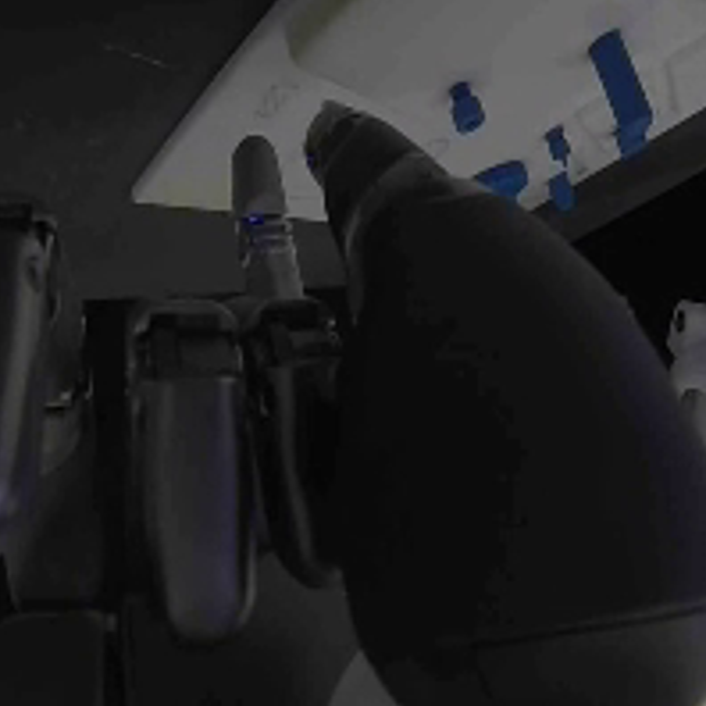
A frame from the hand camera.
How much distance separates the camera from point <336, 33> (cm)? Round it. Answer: About 13 cm.
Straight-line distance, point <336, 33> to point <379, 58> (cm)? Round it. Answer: I get 2 cm.
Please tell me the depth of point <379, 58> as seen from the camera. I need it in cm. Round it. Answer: The camera is 15 cm from point <379, 58>.
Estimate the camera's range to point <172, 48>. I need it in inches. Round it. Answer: Approximately 6 in.
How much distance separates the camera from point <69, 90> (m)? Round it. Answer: Roughly 0.14 m.
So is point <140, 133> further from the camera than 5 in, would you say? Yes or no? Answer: yes
